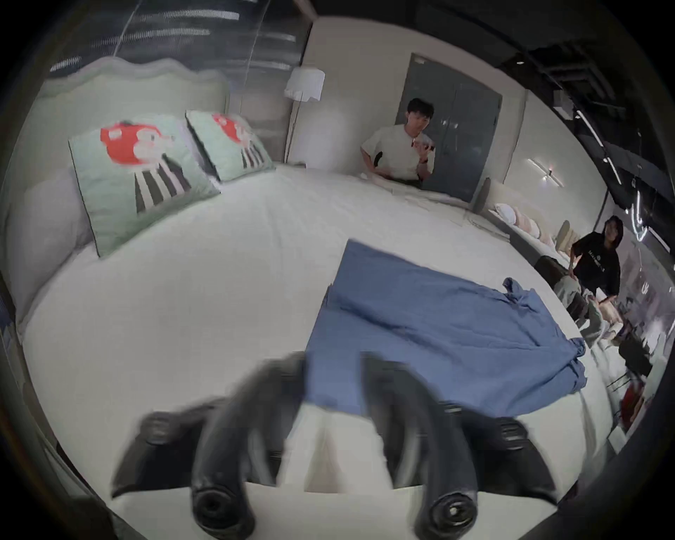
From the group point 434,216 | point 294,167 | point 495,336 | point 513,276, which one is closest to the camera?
point 495,336

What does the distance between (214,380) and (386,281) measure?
0.294 meters

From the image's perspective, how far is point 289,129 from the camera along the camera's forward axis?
2.153m

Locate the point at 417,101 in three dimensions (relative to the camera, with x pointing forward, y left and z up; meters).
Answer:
(1.031, -0.570, 1.215)

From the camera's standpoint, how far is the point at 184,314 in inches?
8.11

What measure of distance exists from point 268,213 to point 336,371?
0.414 metres

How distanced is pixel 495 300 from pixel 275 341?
0.459 meters

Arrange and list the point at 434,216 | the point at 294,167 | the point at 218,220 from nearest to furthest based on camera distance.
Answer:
the point at 218,220
the point at 434,216
the point at 294,167

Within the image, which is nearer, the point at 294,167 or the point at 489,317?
the point at 489,317

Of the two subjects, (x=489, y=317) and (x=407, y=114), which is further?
(x=407, y=114)

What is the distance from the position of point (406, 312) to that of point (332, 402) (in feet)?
0.584

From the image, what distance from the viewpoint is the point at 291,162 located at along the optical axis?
7.972 ft

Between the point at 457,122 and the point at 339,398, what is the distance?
3190 mm

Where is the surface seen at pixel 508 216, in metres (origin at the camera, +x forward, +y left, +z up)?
(1.973, -2.282, 0.708)

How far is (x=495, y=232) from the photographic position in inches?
35.36

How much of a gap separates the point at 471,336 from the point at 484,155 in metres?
3.166

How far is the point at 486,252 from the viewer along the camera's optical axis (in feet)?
2.012

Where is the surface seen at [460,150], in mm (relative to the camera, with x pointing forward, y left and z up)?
(2127, -1712, 1669)

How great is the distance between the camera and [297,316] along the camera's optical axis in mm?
249

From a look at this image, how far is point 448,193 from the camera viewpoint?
2.533 metres

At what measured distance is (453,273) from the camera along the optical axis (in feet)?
1.384

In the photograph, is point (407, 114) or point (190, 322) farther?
point (407, 114)

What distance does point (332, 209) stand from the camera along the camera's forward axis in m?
0.581
